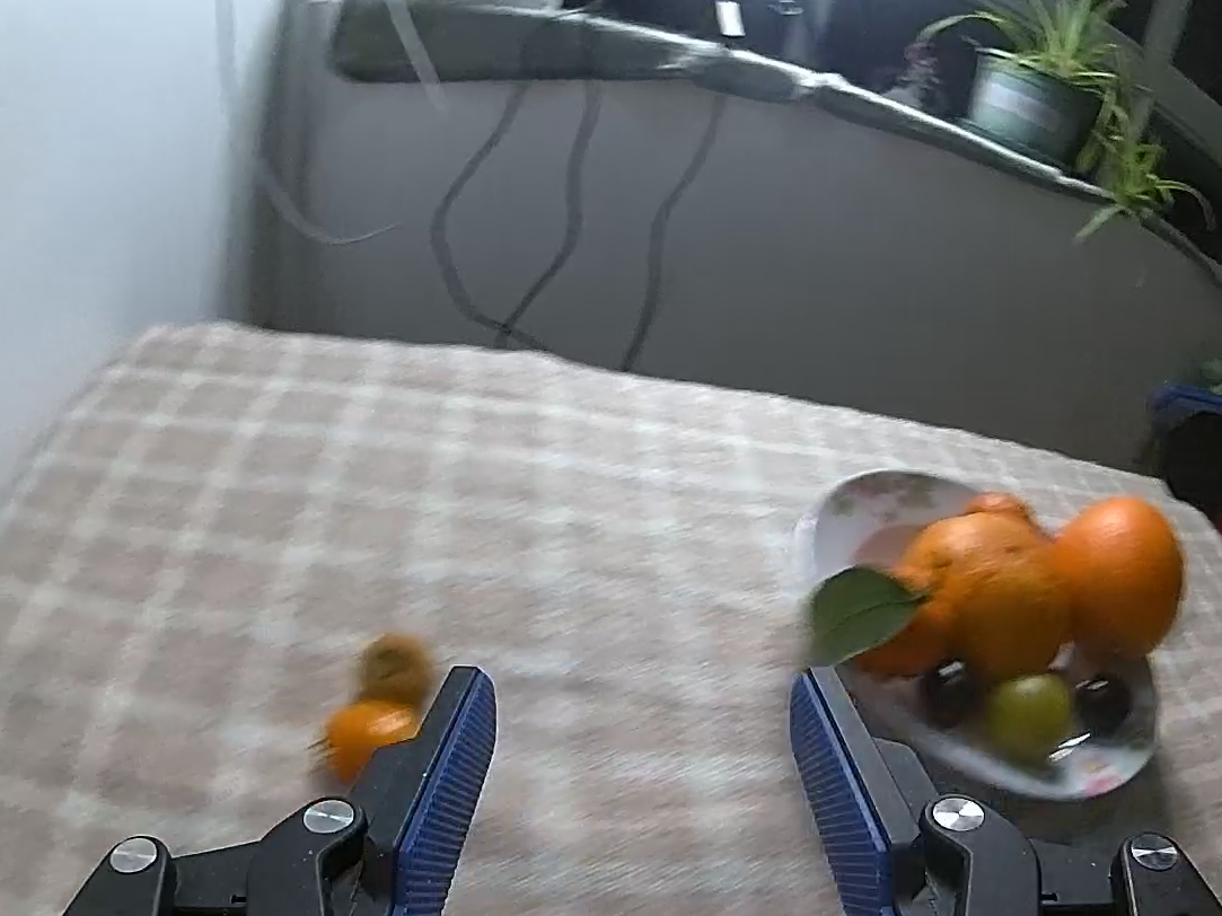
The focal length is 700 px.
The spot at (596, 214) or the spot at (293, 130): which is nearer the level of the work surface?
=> spot at (596, 214)
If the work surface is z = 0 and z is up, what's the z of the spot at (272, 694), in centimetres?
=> 0.0
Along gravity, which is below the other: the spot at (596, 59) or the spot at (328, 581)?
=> spot at (328, 581)
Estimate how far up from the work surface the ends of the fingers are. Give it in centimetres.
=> 8.2
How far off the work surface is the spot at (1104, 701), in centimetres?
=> 3.4
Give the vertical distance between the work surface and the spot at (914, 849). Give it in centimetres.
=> 11.9
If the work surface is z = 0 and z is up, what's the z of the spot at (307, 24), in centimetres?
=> 17.2
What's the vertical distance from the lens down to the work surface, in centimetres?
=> 18.7
